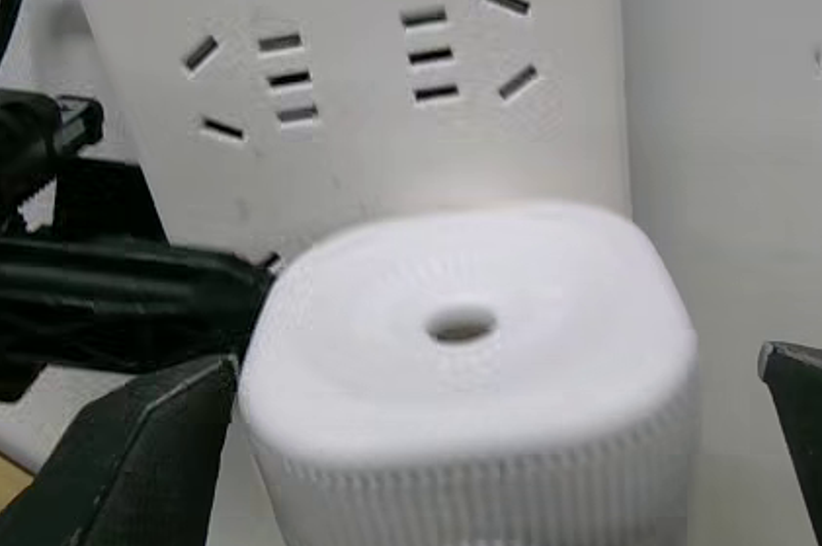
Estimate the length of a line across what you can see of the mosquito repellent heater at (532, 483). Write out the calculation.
True size ≈ 4.8 cm
Endpoints: (266, 483), (688, 483)
Size in pixels = 688 - 266 = 422 px
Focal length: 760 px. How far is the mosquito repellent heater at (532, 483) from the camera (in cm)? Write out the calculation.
Depth = focal length * true size / size in pixels = 760 * 4.8 / 422 = 8.6 cm
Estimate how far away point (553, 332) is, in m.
0.09
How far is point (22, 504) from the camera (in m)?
0.07
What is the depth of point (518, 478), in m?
0.08
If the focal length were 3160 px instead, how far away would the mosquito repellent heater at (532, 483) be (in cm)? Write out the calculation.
Depth = focal length * true size / size in pixels = 3160 * 4.8 / 422 = 35.9 cm
